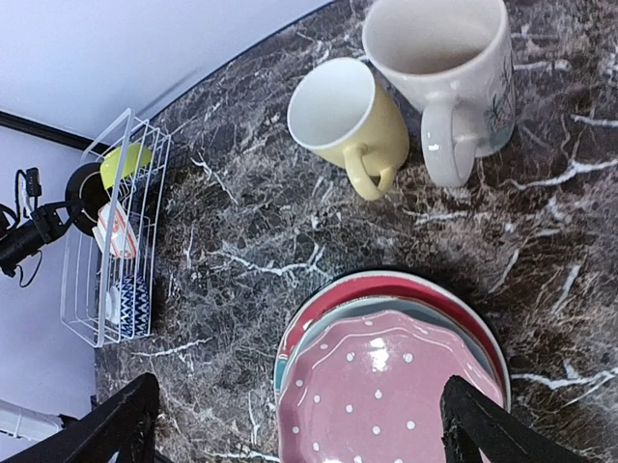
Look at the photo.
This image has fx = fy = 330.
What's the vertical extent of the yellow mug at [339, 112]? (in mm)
Approximately 103 mm.
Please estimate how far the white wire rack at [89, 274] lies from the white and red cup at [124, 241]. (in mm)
Approximately 460 mm.
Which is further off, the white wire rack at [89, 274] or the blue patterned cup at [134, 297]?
The white wire rack.
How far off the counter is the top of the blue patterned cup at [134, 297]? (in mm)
Approximately 62 mm.
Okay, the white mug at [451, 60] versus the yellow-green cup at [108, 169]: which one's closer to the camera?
The white mug.
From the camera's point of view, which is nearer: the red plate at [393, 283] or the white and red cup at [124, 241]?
The red plate.
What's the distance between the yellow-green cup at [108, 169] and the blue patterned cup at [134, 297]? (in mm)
Approximately 221 mm.
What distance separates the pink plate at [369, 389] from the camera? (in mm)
Approximately 234 mm.
